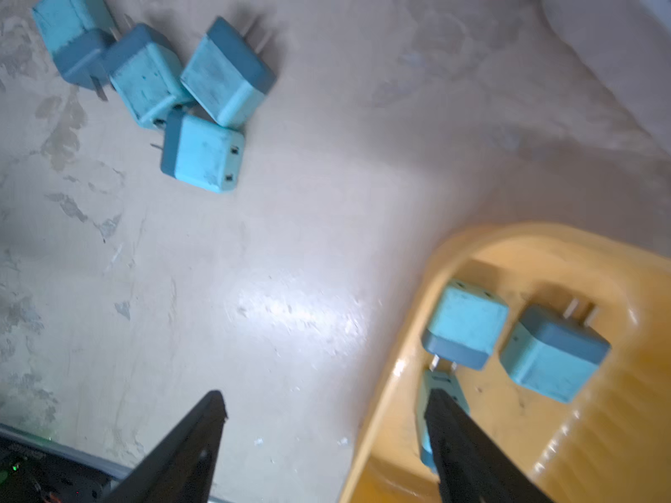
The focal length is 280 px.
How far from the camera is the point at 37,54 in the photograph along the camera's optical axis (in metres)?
0.215

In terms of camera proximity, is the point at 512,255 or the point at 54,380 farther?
the point at 54,380

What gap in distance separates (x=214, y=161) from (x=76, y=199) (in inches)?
6.06

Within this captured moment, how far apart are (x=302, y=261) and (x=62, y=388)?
0.300m

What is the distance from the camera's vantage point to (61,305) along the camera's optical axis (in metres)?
0.264

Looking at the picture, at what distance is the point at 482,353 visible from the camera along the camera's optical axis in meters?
0.184

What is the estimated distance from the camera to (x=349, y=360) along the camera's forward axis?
23.2 centimetres

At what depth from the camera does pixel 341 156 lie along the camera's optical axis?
0.650 ft

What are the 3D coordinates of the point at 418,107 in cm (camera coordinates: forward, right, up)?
(18.5, 5.3, 8.7)

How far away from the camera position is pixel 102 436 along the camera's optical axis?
29.4cm

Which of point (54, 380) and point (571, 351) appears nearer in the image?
point (571, 351)

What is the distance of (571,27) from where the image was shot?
0.148m

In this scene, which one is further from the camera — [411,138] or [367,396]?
[367,396]

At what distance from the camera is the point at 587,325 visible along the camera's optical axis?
7.58 inches

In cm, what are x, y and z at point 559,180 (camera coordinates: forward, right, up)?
(18.3, 14.1, 4.2)

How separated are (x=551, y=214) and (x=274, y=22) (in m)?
0.217

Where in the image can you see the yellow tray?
(516, 235)

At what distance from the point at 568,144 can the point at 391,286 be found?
13.7 cm
